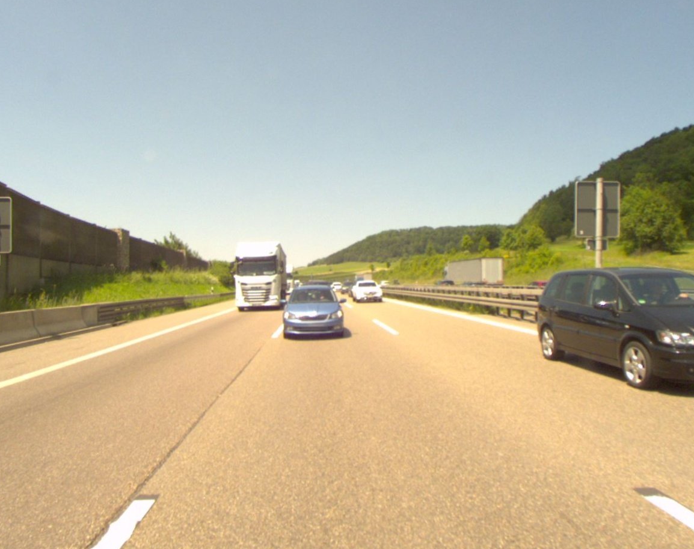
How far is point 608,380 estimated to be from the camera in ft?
26.2

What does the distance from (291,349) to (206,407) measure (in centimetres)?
611

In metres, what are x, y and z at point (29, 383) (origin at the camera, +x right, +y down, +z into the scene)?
(-5.70, 1.94, 9.39)

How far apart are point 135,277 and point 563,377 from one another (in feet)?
121

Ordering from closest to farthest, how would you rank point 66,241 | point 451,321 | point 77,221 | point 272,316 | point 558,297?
point 558,297
point 451,321
point 272,316
point 66,241
point 77,221

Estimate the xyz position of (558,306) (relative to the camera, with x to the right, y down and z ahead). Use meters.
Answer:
(3.82, 0.60, 10.24)

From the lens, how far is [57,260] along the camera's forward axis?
29382mm

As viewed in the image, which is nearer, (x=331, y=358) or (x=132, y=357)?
(x=331, y=358)

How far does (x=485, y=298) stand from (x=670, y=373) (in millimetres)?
19385

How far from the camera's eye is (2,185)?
21.3m

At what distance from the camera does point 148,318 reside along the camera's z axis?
26.0 meters

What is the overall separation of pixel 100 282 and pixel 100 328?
1458 centimetres

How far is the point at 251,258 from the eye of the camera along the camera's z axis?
3049cm

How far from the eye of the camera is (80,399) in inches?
311

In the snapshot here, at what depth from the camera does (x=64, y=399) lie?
798cm

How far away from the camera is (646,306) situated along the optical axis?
30.1ft

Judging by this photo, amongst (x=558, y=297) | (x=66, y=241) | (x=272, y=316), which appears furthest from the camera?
(x=66, y=241)

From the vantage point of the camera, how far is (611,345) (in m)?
8.26

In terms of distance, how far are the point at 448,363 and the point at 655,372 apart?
4.14 metres

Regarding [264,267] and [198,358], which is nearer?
[198,358]

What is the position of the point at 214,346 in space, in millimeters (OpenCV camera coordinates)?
(-3608, 1934, 14375)

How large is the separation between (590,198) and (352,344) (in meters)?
8.25

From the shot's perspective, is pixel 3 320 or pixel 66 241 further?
pixel 66 241
